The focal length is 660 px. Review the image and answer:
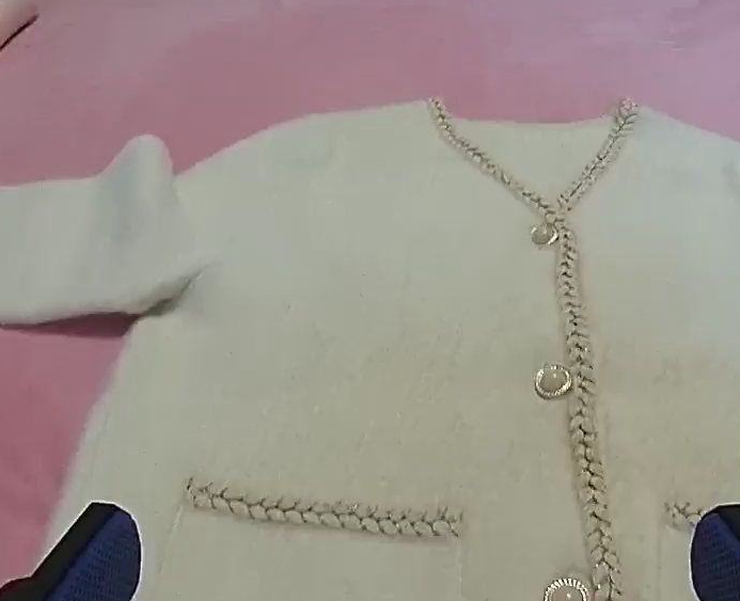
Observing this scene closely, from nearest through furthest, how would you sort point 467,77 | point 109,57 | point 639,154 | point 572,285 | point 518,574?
point 518,574 < point 572,285 < point 639,154 < point 467,77 < point 109,57

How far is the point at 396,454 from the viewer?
34.4 centimetres

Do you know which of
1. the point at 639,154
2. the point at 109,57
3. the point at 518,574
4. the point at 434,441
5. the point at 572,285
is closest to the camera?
the point at 518,574

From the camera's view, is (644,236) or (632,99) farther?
(632,99)

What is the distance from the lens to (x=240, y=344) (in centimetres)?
40.4

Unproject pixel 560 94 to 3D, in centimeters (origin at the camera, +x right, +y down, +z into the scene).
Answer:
(18.9, -20.9, 62.1)

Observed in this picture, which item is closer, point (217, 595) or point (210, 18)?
point (217, 595)

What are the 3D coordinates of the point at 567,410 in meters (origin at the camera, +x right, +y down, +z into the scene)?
(0.111, 0.062, 0.356)

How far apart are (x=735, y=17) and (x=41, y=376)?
0.97 metres

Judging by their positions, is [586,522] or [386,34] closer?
[586,522]

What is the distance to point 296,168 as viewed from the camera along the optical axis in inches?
20.95

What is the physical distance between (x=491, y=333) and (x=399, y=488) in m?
0.12

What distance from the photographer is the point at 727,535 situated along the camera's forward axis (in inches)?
3.61

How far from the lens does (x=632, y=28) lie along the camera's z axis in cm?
75.2

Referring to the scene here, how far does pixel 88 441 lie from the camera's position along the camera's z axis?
353 mm

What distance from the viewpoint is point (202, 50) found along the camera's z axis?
0.75 m

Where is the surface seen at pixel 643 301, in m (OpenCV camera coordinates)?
(0.181, 0.000, 0.410)

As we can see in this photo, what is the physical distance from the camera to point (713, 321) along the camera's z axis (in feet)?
1.29

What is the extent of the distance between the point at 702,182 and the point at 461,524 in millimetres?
366

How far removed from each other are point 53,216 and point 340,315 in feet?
0.89

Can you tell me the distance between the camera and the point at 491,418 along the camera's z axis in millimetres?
356

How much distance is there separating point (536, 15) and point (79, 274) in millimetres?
642

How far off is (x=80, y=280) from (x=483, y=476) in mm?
312
